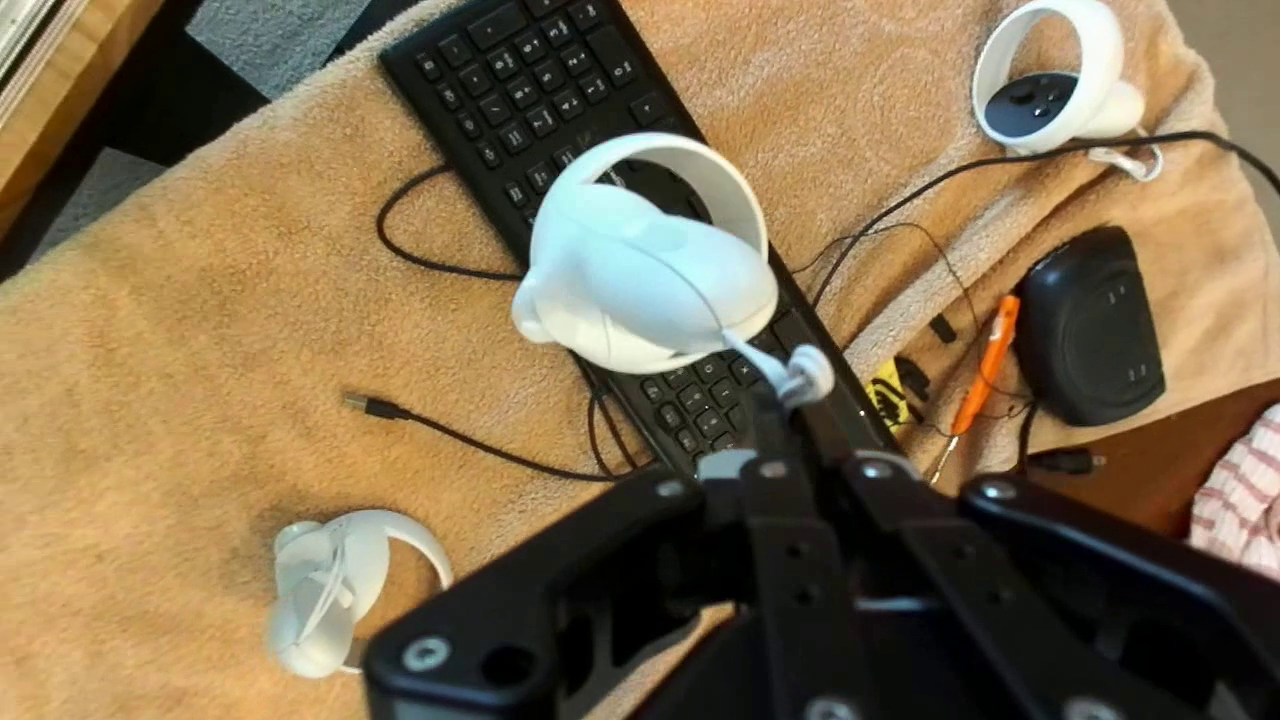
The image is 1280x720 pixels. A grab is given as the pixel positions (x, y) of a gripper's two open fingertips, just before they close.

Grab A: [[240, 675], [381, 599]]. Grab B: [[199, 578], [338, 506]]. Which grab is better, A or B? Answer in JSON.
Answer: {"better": "A", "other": "slips"}

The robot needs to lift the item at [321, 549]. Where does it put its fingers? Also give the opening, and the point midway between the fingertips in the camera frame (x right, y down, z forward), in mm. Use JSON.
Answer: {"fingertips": [[220, 643], [387, 605]], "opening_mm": 76, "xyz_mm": [-164, 126, 354]}

